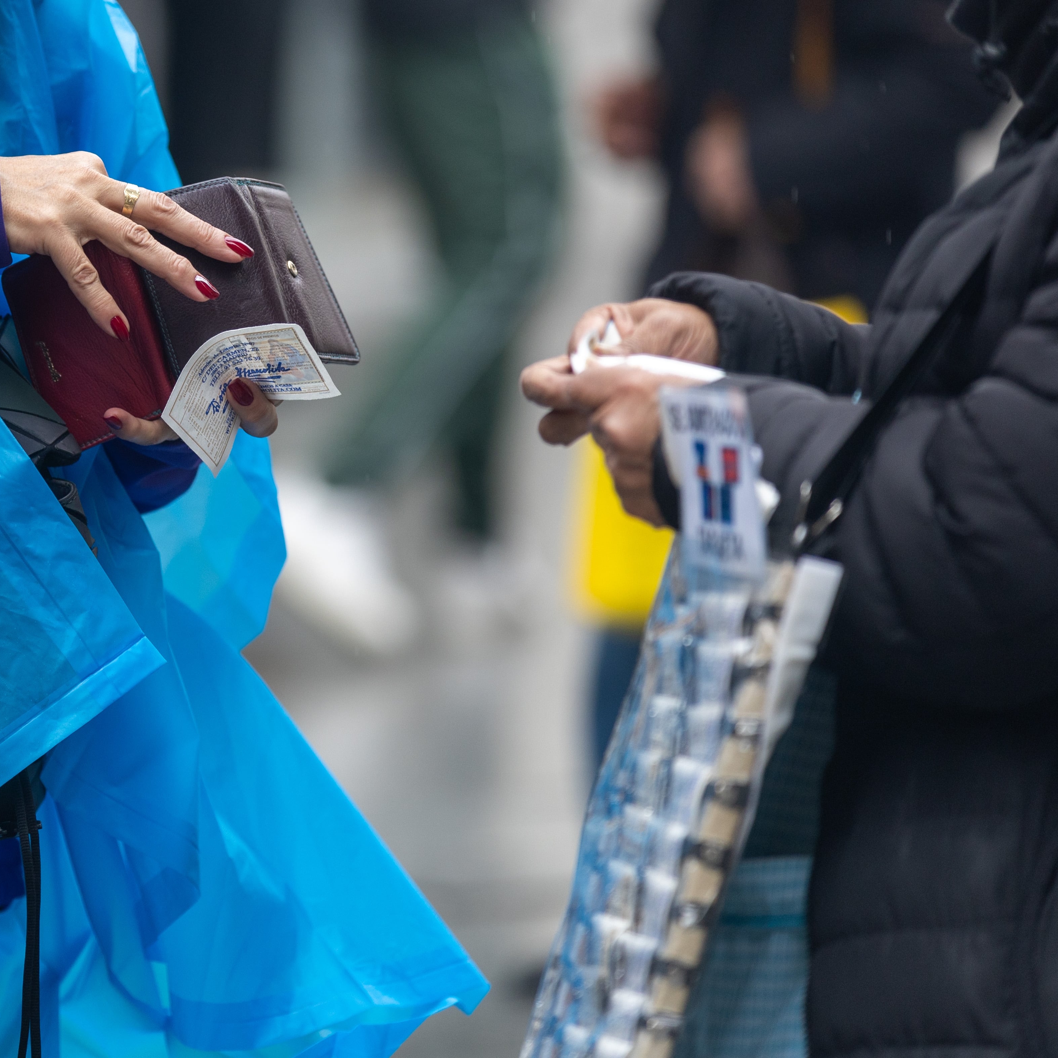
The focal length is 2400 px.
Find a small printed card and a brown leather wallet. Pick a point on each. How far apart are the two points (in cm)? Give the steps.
Small printed card: pixel (716, 478), depth: about 121.9 cm
Brown leather wallet: pixel (166, 312), depth: about 133.2 cm
Gap across the image: about 30.1 cm
Depth gap = 133.2 - 121.9 = 11.3 cm
Distance = sqrt(gap across the image^2 + depth gap^2) = sqrt(30.1^2 + 11.3^2) = 32.2 cm
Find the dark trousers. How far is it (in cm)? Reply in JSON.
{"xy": [479, 241], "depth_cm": 365.4}
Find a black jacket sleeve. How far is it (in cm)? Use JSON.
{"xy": [773, 331], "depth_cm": 146.4}
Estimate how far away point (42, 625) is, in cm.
131.3
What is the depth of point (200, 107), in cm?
407.0
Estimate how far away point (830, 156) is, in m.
2.171
